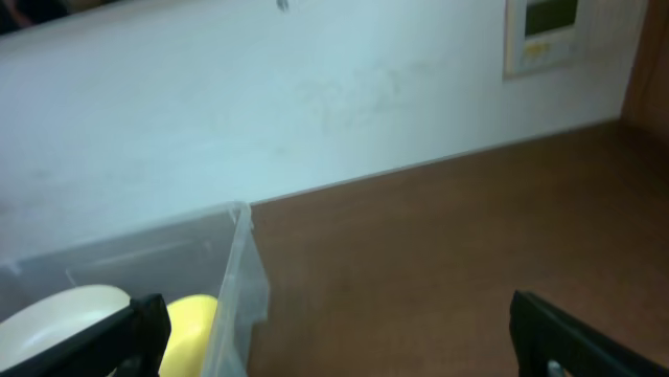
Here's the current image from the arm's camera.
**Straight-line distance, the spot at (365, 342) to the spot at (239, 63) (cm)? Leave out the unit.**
46

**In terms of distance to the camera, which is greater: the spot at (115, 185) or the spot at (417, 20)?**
spot at (115, 185)

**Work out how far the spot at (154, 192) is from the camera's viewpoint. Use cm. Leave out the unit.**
67

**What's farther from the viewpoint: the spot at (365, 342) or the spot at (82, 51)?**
spot at (82, 51)

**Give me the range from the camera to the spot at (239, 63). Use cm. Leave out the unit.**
56

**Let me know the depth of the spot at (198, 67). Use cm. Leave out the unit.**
56

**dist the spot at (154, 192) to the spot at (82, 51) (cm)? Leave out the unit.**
27

